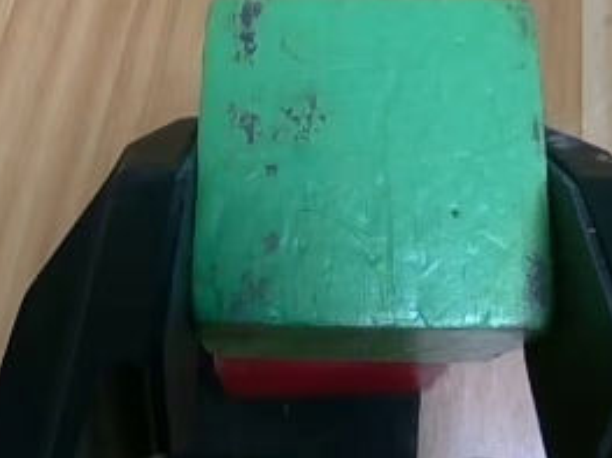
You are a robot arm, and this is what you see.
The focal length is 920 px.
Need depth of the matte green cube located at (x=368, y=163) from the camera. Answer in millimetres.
101 millimetres.

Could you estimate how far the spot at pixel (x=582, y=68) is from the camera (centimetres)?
21.8 centimetres.

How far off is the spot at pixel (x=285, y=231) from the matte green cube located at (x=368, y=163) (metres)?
0.012 metres.

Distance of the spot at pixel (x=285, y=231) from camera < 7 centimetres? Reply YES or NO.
NO.

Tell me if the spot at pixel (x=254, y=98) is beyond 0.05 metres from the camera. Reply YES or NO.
YES.

